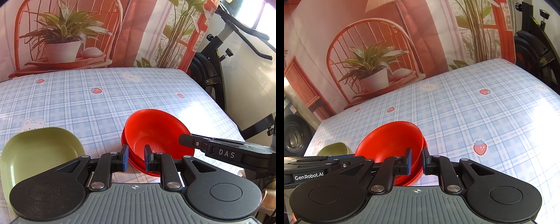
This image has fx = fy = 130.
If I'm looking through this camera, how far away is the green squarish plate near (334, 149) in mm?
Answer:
292 mm
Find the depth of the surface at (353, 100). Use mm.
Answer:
624 mm
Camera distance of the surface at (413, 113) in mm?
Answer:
337 mm
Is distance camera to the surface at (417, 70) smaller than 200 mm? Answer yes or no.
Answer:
No
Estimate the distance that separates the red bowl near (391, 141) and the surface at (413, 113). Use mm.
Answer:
150 mm
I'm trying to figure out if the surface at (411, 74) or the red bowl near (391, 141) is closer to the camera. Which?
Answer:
The red bowl near (391, 141)
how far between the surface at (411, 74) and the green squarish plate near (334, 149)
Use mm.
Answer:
441 mm
